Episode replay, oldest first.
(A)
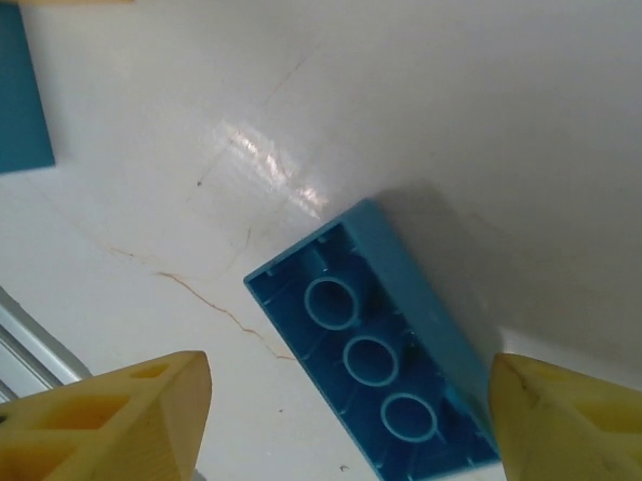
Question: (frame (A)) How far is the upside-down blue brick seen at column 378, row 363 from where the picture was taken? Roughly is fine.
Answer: 99 millimeters

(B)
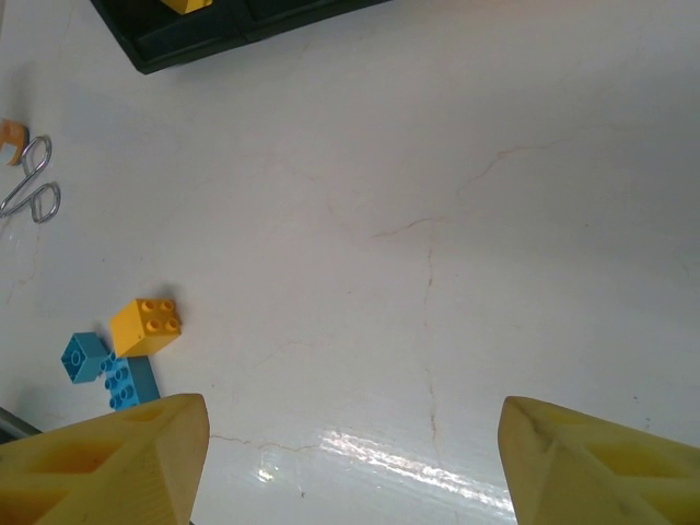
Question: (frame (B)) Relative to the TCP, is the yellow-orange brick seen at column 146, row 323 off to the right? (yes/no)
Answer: No

